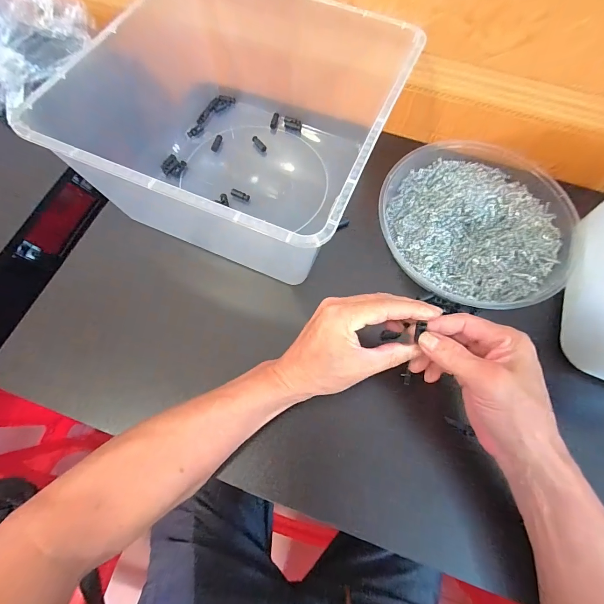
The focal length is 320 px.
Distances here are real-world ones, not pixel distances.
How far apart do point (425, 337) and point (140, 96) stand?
49.8cm

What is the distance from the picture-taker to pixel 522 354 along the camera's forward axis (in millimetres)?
248

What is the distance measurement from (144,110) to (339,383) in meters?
0.47

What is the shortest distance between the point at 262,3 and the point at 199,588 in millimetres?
717

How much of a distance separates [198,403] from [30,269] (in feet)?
1.16

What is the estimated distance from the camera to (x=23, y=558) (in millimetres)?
216

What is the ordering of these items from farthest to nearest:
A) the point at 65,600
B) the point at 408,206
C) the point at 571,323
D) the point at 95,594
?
the point at 95,594 → the point at 408,206 → the point at 571,323 → the point at 65,600

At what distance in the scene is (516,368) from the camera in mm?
244

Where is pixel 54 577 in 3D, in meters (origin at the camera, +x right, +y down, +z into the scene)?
(-0.173, 0.192, 0.224)

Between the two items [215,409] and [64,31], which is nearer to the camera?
[215,409]

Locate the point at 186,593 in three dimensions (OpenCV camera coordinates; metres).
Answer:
(-0.139, 0.352, 0.387)

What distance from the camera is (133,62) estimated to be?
43.0 centimetres

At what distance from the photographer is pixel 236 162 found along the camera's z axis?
0.45m

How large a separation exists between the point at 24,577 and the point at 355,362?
10.71 inches

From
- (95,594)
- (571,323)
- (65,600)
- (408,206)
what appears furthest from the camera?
(95,594)

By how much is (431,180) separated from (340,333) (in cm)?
28.8

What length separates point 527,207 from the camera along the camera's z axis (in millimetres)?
401

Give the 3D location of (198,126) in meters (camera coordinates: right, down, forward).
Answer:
(-0.151, -0.256, 0.469)

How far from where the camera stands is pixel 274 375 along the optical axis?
288 mm

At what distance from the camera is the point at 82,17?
0.45 metres

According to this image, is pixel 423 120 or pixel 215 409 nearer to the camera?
pixel 215 409

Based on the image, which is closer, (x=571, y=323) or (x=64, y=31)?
(x=571, y=323)

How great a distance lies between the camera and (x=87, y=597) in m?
0.52
